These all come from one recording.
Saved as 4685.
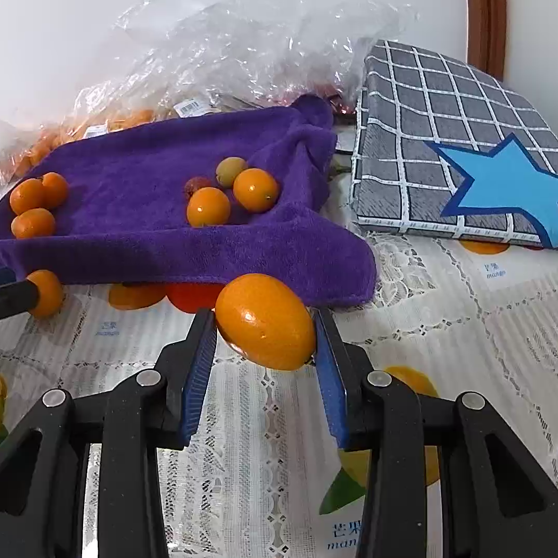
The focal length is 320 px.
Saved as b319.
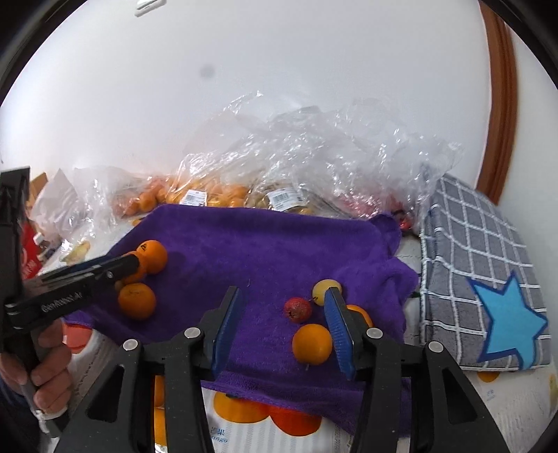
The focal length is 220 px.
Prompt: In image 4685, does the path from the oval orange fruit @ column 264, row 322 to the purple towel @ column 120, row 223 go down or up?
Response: up

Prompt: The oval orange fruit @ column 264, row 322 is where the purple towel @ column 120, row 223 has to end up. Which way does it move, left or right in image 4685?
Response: right

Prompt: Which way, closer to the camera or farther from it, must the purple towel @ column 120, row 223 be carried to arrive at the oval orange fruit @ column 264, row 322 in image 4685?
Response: closer

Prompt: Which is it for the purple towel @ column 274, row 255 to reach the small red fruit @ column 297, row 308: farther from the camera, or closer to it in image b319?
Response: closer

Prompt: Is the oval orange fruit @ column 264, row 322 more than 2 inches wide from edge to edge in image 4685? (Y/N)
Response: N

